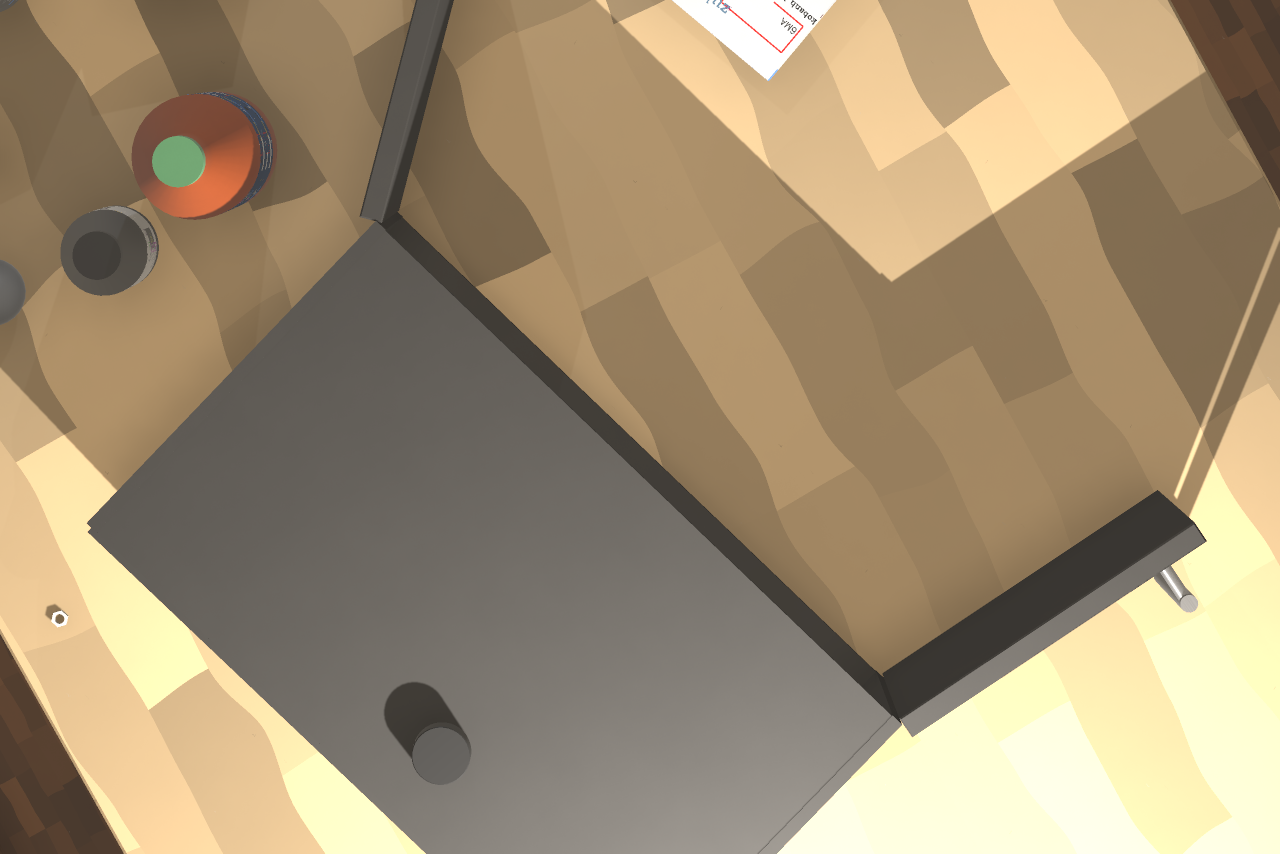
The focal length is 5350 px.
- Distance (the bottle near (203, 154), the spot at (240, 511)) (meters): 0.22
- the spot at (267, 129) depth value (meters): 3.38
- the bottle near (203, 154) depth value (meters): 3.14
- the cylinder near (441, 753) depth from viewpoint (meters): 3.21
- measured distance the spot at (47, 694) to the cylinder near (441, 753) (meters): 0.37
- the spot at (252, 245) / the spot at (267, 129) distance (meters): 0.09
